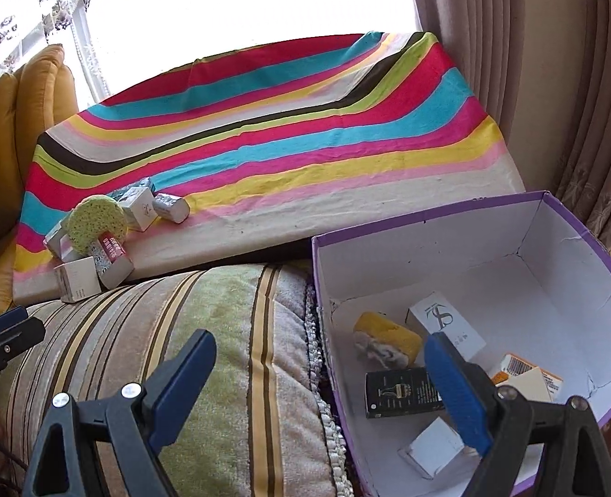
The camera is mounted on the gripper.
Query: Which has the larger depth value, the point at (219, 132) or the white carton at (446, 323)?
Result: The point at (219, 132).
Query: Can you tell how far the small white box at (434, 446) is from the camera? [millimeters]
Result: 181mm.
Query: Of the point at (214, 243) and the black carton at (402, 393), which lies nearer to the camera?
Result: The black carton at (402, 393).
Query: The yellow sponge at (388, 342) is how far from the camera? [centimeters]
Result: 24.4cm.
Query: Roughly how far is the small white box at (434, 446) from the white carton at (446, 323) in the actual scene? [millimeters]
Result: 124mm.
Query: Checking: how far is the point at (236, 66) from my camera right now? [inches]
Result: 24.6in.
